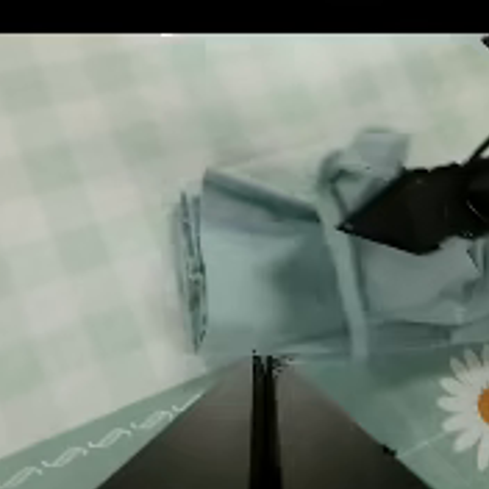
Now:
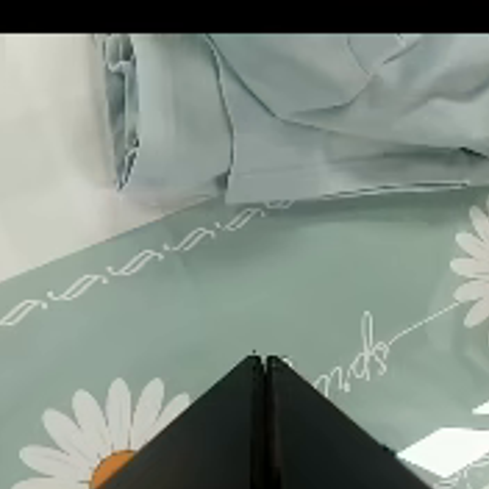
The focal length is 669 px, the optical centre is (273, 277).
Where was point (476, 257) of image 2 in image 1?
[458, 396]
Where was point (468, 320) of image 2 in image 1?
[455, 447]
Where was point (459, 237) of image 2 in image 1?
[442, 381]
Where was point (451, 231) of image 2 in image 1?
[435, 378]
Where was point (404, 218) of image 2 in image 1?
[395, 367]
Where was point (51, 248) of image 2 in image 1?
[137, 394]
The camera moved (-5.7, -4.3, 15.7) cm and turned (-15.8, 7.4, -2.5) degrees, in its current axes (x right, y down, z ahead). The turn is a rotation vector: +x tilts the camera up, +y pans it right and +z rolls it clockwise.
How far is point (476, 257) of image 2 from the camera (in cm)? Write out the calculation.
In image 1: (458, 396)
Lens distortion: small
With the camera's turn undone = (458, 396) rotated by (15.8, -7.4, 2.5) degrees = (364, 215)
Disparity in x = 364 − 476 = -112 px
Pixels from centre = 364 − 273 = 91 px
Depth = (focal length × move right − pixels from centre × move ahead) / disparity = (669 × (-5.7) − 91 × 15.7) / (-112) = (-3813.3 − 1428.7) / (-112) = -5242 / (-112) = 46.8 cm
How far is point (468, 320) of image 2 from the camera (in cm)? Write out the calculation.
In image 1: (455, 447)
Lens distortion: small
With the camera's turn undone = (455, 447) rotated by (15.8, -7.4, 2.5) degrees = (357, 262)
Disparity in x = 357 − 468 = -111 px
Pixels from centre = 357 − 273 = 84 px
Depth = (focal length × move right − pixels from centre × move ahead) / disparity = (669 × (-5.7) − 84 × 15.7) / (-111) = (-3813.3 − 1318.8) / (-111) = -5132.1 / (-111) = 46.2 cm
